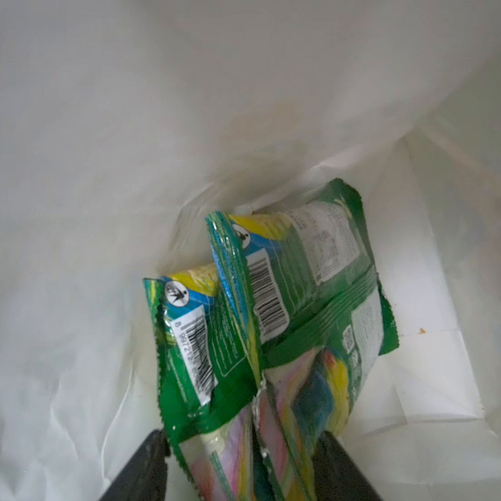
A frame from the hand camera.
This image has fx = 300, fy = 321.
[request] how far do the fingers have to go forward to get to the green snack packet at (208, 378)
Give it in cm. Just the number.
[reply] 1.2
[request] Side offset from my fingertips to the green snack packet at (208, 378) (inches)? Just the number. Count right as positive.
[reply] -0.5
